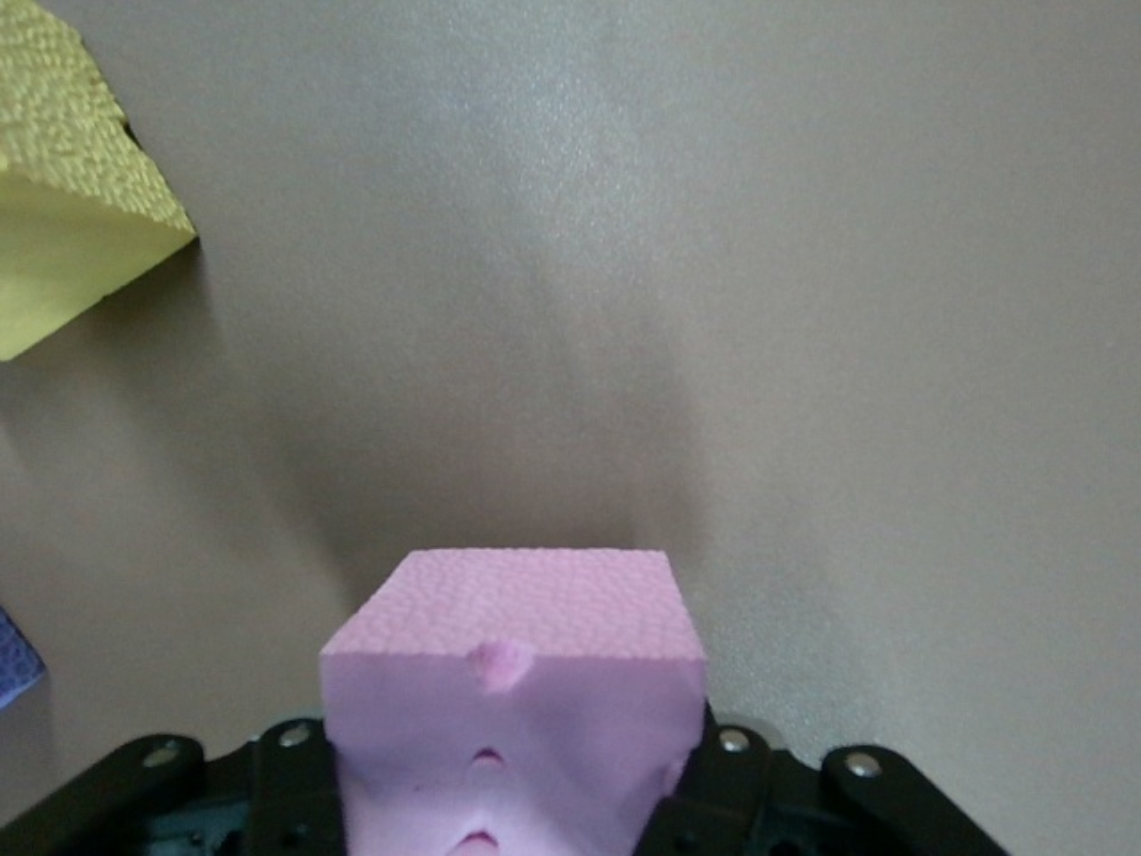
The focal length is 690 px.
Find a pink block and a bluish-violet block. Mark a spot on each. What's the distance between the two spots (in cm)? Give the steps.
Pink block: pixel (512, 694), depth ≈ 10.5 cm
Bluish-violet block: pixel (29, 673), depth ≈ 18.4 cm
Difference across the image ≈ 14.0 cm
Depth difference = 18.4 - 10.5 = 7.9 cm
Total distance = √(difference across the image² + depth difference²) = √(14.0² + 7.9²) = 16.1 cm
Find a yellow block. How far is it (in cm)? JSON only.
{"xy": [93, 214], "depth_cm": 14.2}
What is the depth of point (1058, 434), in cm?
17.3
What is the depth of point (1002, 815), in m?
0.184
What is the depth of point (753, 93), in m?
0.167
